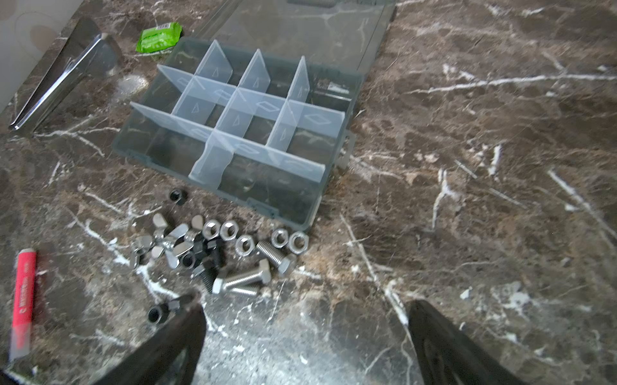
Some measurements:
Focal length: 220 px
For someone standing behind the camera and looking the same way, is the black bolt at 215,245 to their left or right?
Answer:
Left
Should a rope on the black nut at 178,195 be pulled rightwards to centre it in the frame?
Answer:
Yes
